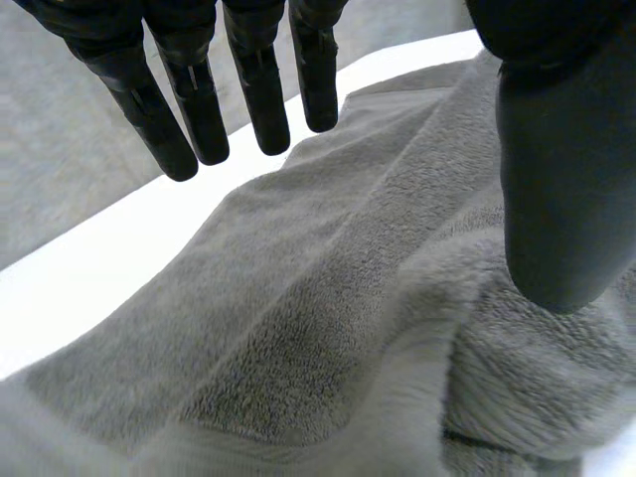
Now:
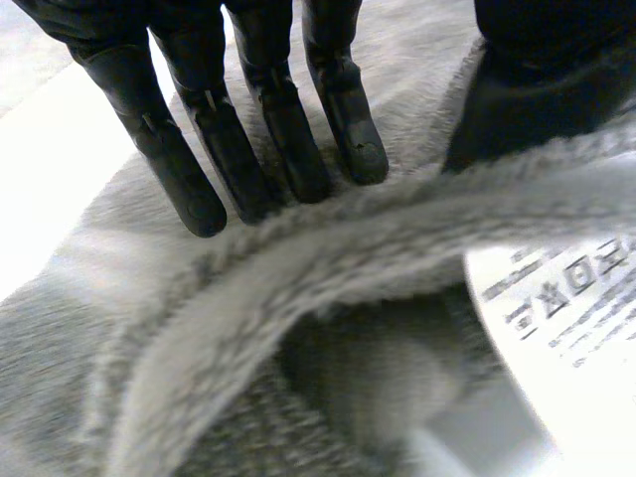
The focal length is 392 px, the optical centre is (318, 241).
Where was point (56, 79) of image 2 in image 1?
[95, 215]
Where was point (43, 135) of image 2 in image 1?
[67, 266]
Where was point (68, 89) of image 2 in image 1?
[99, 228]
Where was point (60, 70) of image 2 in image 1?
[100, 208]
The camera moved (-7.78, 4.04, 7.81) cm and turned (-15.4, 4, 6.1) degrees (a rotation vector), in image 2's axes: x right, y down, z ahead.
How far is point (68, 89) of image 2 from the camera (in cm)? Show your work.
Match in image 1: (99, 228)
Lens distortion: small
Without the rotation = (99, 228) rotated by (15.4, -4, -6.1) degrees = (46, 144)
Parallax in y = 144 − 89 = 55 px
Pixels from centre = 144 − 241 = -97 px
Depth = (focal length × move down − pixels from centre × move ahead) / parallax = (392 × 4.04 − (-97) × 7.81) / 55 = (1583.68 − (-757.57)) / 55 = 2341.25 / 55 = 42.6 cm
